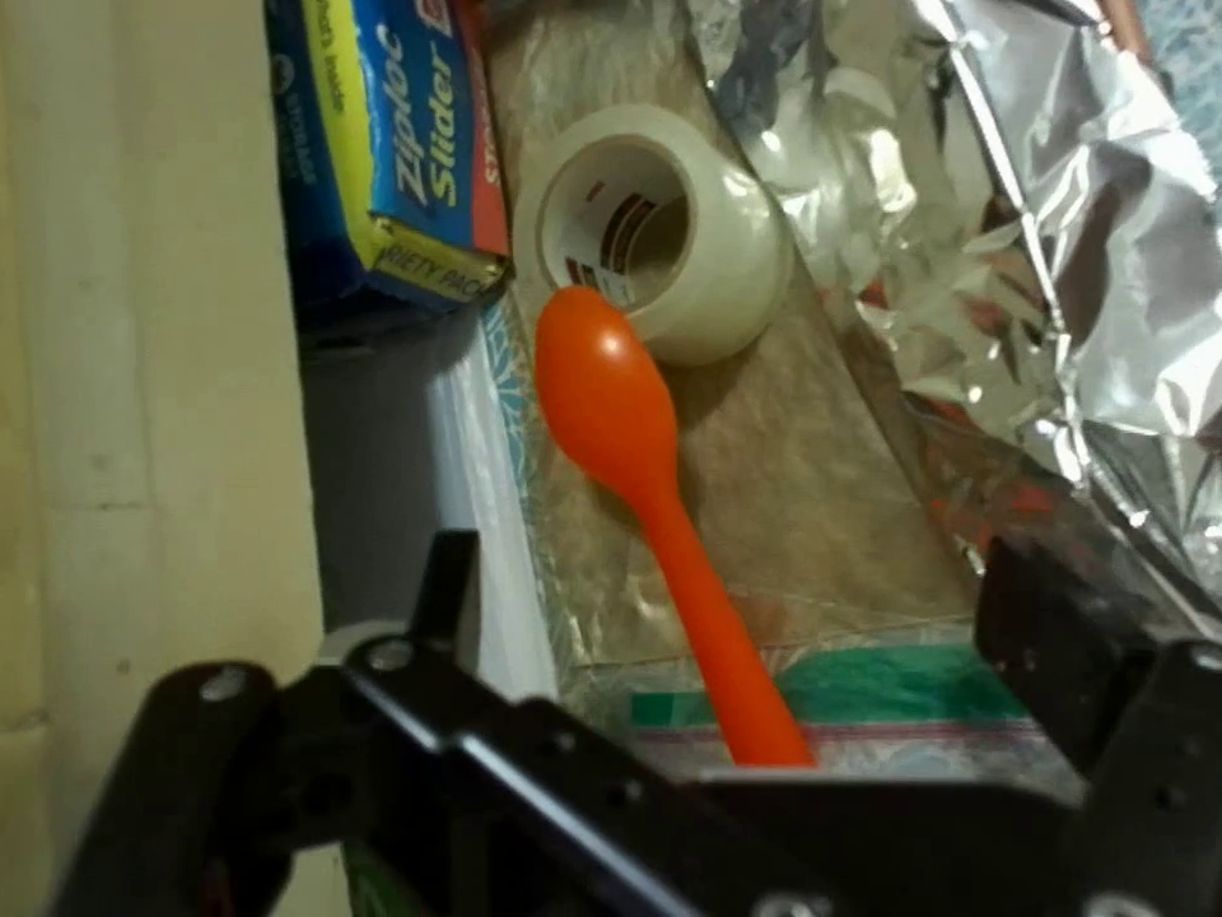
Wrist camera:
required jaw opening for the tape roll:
2in
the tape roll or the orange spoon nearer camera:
the orange spoon
